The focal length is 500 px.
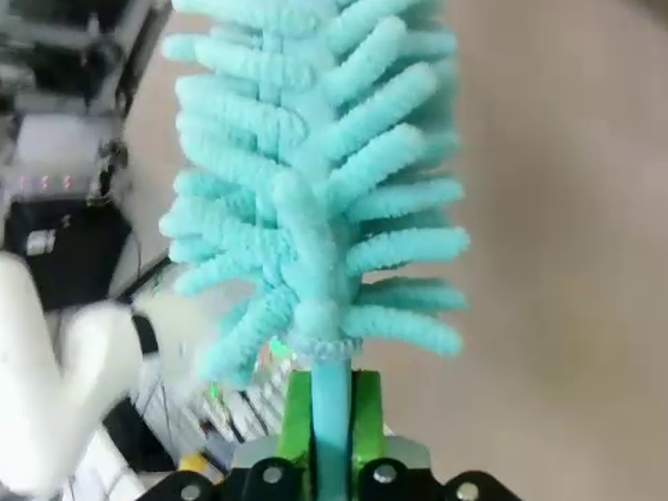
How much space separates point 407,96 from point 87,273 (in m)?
2.16

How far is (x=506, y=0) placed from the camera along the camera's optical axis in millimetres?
346

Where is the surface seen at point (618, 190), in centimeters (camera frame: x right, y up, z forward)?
(20.5, 4.6, 31.9)

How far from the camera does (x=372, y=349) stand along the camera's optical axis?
0.44 m

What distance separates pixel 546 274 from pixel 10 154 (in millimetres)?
2115

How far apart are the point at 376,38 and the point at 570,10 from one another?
317 mm

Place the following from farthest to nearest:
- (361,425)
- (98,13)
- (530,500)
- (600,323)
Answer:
(98,13) > (530,500) > (600,323) > (361,425)

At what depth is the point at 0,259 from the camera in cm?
45.0

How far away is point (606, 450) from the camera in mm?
333

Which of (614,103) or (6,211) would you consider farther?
(6,211)

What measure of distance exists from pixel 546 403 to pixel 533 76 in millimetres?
253

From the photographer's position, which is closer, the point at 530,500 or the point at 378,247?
the point at 378,247

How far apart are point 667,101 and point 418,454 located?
0.32 metres

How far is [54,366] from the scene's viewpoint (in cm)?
45.9

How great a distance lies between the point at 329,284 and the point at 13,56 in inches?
76.84

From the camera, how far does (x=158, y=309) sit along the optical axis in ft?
1.93

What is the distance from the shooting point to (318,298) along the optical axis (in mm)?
102

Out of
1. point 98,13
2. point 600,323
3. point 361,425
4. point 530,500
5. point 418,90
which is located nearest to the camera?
point 418,90

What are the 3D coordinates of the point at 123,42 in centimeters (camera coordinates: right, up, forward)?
(-85.7, 87.4, 182.4)

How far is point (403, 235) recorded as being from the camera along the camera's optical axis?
10.4 centimetres

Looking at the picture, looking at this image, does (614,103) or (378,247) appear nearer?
(378,247)

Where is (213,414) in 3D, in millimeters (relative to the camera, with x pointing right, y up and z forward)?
(-194, -263, 759)

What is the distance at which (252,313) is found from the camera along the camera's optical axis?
0.357 feet
